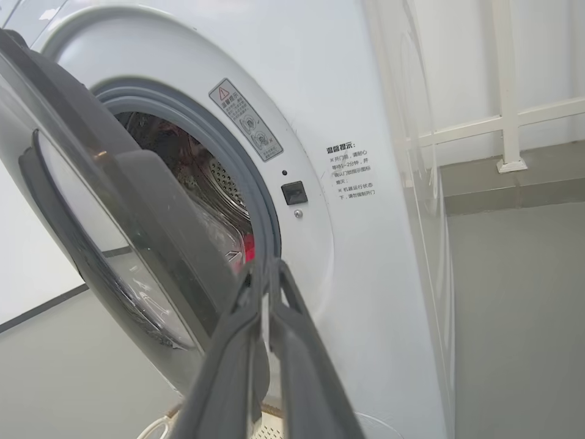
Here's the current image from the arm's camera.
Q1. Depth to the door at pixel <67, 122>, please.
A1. 132 millimetres

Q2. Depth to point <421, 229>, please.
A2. 265 millimetres

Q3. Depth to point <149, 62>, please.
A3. 277 millimetres

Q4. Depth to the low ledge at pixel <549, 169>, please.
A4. 766 millimetres

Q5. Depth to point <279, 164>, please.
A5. 276 millimetres

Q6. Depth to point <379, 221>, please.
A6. 246 millimetres

